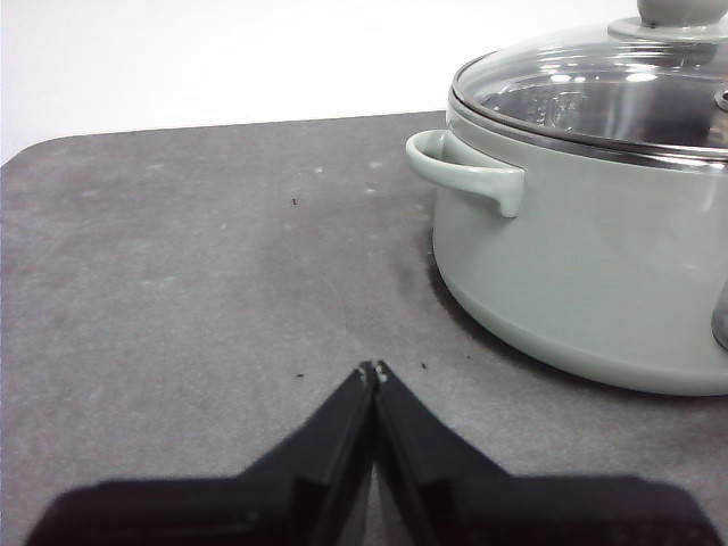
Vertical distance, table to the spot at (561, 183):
4.7 inches
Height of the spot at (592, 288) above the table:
2.9 inches
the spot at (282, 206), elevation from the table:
0.0 inches
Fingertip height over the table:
4.7 inches
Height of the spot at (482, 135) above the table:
5.1 inches
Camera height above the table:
8.4 inches
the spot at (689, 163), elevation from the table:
5.4 inches
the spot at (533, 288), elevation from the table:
2.5 inches
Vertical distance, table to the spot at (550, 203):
4.3 inches
